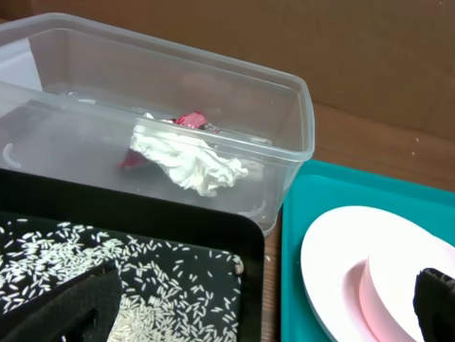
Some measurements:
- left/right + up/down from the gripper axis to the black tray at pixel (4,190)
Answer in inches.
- Aligning the claw with the black tray at pixel (4,190) in gripper coordinates takes 8.5 in left and 2.0 in down.
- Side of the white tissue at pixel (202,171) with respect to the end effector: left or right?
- Left.
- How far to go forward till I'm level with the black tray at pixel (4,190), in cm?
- The black tray at pixel (4,190) is 14.5 cm ahead.
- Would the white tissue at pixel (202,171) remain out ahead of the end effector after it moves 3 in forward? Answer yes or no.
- Yes.
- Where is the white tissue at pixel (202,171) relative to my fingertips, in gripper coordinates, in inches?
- Measured from the fingertips in the tool frame, the white tissue at pixel (202,171) lies 2.3 in left, 1.8 in down and 6.8 in forward.
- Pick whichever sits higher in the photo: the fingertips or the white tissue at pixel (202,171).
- In the photo, the white tissue at pixel (202,171) appears higher than the fingertips.
